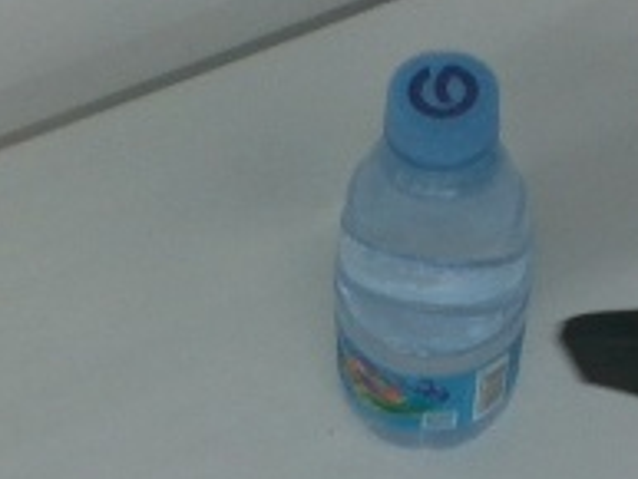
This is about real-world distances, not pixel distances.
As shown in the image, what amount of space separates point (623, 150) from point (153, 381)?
0.705 feet

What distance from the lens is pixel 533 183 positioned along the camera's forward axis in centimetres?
61.7

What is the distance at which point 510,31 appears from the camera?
66.3 cm

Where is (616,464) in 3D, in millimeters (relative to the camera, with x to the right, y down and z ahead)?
(106, 80, 533)

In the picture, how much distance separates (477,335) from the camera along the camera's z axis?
1.572 ft

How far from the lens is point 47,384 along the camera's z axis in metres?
0.564

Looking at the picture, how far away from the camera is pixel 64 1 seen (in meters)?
0.648

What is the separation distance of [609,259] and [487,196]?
164mm

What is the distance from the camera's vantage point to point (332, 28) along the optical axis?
0.672 metres

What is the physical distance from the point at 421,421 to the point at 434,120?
0.453 ft

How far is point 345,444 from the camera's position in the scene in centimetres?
54.2

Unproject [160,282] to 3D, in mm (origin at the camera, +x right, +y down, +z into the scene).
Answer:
(-63, 17, 589)

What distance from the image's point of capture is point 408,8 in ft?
2.225

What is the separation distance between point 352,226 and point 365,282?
0.061ft

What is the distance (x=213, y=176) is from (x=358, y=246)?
0.163 metres

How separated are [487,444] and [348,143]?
150mm

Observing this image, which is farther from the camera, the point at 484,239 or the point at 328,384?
the point at 328,384

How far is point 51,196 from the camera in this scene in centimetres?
61.7

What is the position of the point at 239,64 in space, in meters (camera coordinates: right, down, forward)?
(-0.034, -0.075, 0.654)
